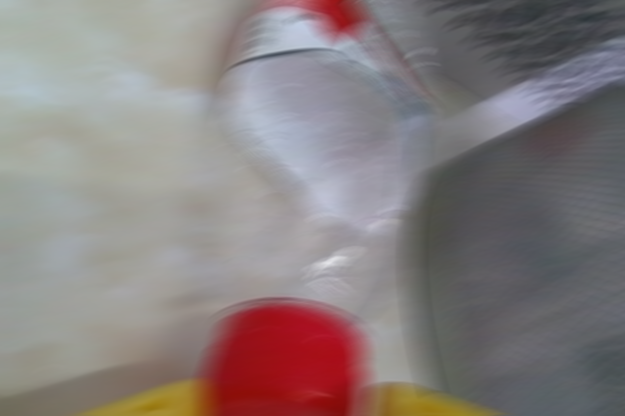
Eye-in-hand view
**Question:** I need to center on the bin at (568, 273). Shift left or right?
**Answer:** The answer is right.

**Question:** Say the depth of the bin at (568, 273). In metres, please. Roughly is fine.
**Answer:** It's about 0.17 meters away.

